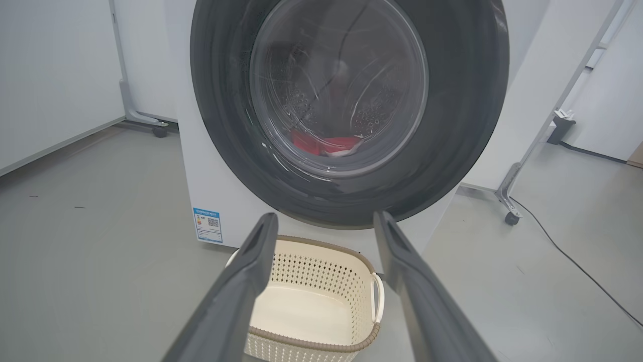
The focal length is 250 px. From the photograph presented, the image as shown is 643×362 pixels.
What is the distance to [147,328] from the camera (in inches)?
17.01

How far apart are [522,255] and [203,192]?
1.000 metres

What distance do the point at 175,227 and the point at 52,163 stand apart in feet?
1.732

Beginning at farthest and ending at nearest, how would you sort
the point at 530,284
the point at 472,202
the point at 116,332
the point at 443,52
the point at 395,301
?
1. the point at 472,202
2. the point at 530,284
3. the point at 395,301
4. the point at 116,332
5. the point at 443,52

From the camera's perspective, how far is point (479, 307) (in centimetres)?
60.8

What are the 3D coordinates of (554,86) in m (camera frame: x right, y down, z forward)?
(0.828, -0.318, 0.843)

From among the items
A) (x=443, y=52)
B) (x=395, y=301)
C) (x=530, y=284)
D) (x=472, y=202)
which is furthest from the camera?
(x=472, y=202)

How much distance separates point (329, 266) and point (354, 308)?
9.9cm

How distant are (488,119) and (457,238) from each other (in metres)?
0.643

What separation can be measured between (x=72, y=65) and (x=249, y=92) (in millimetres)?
756

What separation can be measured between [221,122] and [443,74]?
0.348 meters

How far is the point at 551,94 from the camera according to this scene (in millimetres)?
856

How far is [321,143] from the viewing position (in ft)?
1.583

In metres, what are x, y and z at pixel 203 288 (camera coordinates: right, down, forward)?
(-0.252, 0.239, 0.517)

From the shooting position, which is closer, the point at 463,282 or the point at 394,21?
the point at 394,21

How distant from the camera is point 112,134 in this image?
3.164 feet

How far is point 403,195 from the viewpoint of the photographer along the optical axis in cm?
42.6

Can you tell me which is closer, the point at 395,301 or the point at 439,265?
the point at 395,301

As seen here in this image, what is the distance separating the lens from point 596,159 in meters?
2.068

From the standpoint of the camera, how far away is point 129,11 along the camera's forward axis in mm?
793

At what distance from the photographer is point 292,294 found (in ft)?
1.755

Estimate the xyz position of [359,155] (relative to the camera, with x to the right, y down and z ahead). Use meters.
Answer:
(0.072, -0.038, 0.468)

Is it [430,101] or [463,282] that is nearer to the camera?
[430,101]
